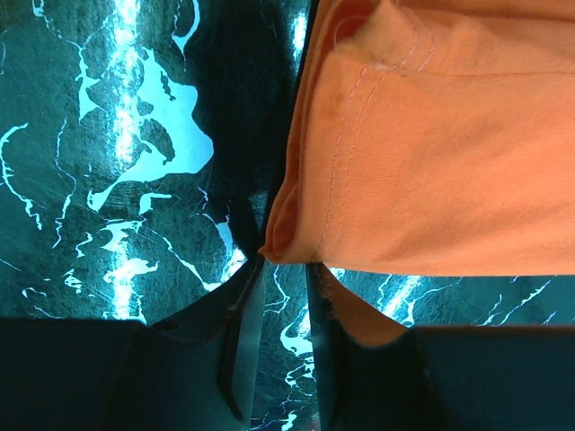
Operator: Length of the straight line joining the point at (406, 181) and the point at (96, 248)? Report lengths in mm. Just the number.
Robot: 120
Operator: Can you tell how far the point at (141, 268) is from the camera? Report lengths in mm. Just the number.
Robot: 143
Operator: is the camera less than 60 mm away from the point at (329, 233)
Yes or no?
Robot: No.
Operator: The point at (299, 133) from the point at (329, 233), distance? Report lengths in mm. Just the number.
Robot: 41
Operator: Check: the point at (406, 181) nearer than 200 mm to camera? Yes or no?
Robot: Yes.
